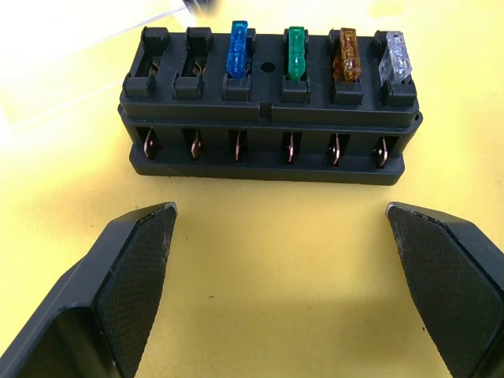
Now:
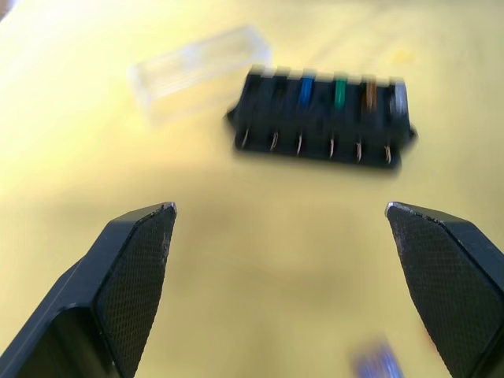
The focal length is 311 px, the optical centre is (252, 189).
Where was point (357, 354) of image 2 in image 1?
out of view
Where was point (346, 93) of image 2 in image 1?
[306, 51]
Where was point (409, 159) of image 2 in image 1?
[410, 153]
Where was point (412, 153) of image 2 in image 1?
[413, 144]
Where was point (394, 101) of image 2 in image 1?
[388, 62]
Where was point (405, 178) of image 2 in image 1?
[408, 184]
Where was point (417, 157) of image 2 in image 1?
[422, 149]
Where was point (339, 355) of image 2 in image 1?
out of view
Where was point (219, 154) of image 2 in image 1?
[118, 168]
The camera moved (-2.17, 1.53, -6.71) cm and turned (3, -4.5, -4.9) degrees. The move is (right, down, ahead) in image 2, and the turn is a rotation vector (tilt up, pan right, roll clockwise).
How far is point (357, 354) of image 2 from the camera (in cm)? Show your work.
In image 1: out of view, so can't triangulate
Estimated depth ≈ 11.3 cm
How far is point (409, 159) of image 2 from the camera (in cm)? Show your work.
In image 1: (410, 153)
Lens distortion: small
Without the rotation = (410, 153) rotated by (-3, 4.5, 4.9) degrees = (443, 183)
Disparity in x = 443 - 409 = 34 px
Pixels from centre = 443 - 252 = 191 px
Depth = (focal length · move right - pixels from centre · move ahead) / disparity = (311 · (-2.17) - 191 · (-6.71)) / 34 = (-674.87 - (-1281.61)) / 34 = 606.74 / 34 = 17.8 cm
